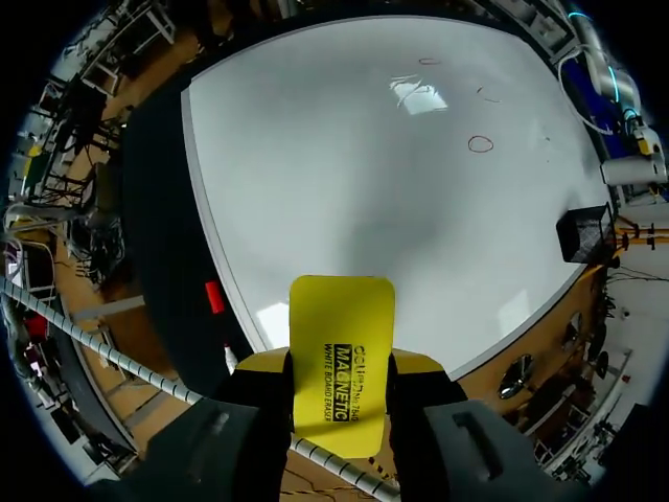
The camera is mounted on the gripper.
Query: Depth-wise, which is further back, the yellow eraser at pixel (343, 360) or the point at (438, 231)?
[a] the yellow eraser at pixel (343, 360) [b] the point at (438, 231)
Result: b
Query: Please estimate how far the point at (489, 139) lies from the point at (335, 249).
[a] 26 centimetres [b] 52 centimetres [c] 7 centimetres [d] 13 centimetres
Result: a
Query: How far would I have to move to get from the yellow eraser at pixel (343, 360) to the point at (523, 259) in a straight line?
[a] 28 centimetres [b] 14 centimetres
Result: a
